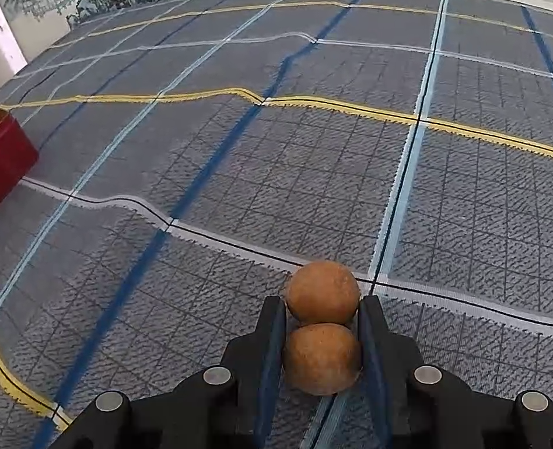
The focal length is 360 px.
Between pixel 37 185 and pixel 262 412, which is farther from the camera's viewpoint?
pixel 37 185

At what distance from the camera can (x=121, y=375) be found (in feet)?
0.431

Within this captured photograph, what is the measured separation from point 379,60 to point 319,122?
93 mm

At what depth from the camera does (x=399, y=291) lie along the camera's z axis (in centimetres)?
13.1

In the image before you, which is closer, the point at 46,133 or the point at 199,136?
the point at 199,136

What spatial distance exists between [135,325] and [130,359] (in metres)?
0.016

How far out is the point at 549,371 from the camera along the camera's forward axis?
0.095 metres

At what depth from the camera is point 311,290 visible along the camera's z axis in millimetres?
117

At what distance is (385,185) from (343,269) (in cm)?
6.2

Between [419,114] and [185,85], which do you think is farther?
[185,85]

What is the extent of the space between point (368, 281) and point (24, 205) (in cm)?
25.0

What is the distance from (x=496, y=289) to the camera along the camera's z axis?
121 millimetres

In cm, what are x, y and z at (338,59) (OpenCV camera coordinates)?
(4.7, -13.1, 26.1)

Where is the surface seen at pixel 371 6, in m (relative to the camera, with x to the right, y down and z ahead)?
(0.100, -0.243, 0.338)

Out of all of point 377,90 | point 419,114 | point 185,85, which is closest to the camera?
point 419,114

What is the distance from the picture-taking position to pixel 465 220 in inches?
5.69

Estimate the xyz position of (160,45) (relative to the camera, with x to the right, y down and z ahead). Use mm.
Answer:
(-141, -207, 371)

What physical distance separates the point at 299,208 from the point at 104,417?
0.412 feet

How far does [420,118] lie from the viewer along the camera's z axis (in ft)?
0.641

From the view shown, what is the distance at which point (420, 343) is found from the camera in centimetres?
11.7

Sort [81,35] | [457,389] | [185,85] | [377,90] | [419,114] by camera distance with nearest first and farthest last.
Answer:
[457,389] < [419,114] < [377,90] < [185,85] < [81,35]

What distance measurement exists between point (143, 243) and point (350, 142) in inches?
4.83

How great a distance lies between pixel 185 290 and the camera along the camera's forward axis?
0.152 m
